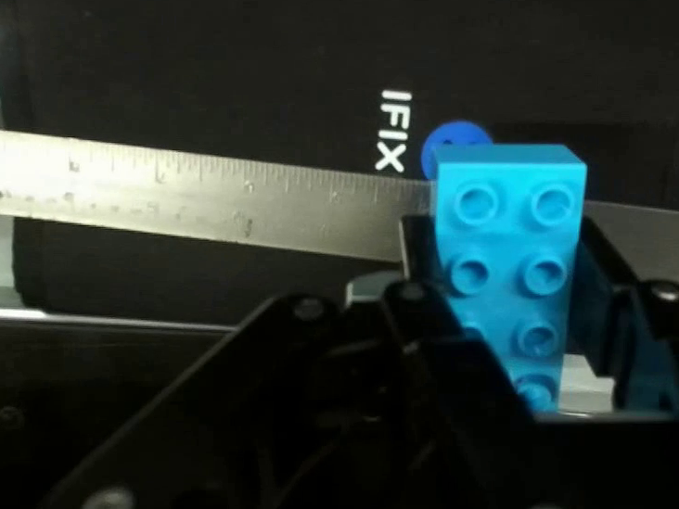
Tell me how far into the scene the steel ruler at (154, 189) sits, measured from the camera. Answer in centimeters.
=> That's 19.8 cm.
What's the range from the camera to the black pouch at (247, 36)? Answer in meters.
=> About 0.200 m.
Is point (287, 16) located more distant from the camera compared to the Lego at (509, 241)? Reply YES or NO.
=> YES
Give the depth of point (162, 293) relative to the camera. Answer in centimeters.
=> About 23.5 cm.
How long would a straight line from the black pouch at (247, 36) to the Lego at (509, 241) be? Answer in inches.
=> It comes to 4.0 in.
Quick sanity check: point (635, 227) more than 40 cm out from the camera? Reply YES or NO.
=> NO
